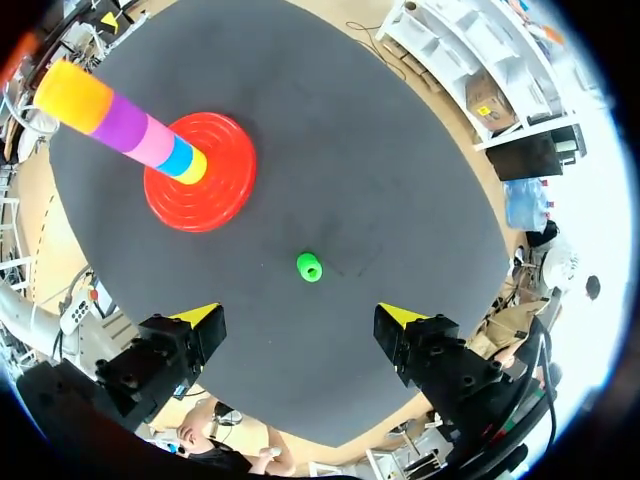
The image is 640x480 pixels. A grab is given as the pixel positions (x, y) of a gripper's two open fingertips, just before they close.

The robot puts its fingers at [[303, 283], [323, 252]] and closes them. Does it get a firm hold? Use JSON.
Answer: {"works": true}

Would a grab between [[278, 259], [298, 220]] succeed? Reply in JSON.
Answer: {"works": false, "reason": "misses"}

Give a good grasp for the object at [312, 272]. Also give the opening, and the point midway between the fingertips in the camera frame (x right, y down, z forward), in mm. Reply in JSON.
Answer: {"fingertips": [[292, 274], [323, 256]], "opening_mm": 45, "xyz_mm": [1, 40, 268]}

